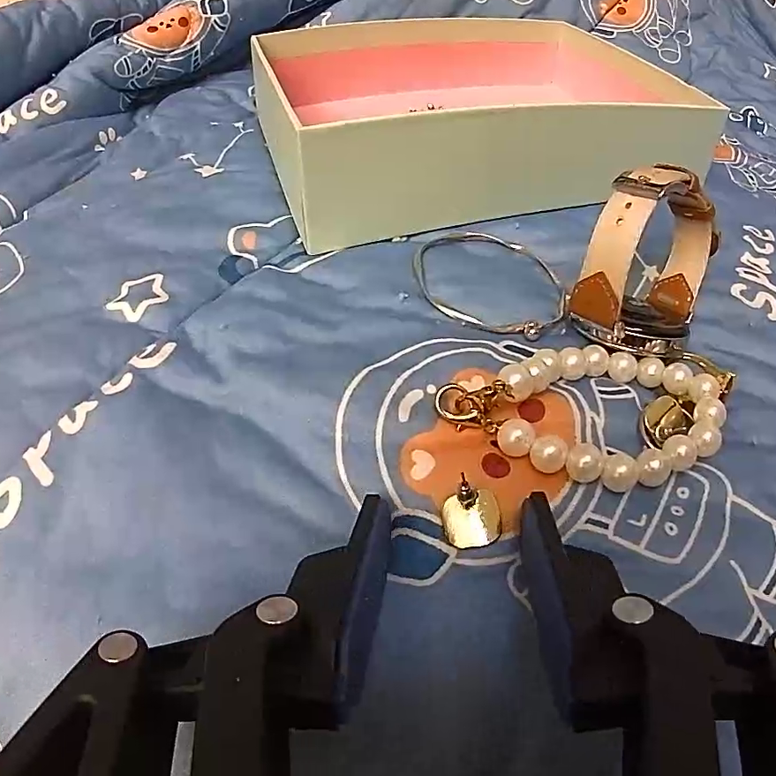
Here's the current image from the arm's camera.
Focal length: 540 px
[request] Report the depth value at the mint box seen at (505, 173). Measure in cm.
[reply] 19.3 centimetres from the camera.
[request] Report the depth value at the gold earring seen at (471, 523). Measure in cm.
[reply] 11.8 centimetres from the camera.
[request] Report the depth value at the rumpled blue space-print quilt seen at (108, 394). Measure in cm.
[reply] 12.7 centimetres from the camera.
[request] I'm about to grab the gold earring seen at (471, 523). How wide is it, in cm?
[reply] Approximately 1.5 centimetres.
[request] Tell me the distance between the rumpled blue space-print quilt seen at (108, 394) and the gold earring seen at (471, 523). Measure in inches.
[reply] Approximately 4.1 inches.
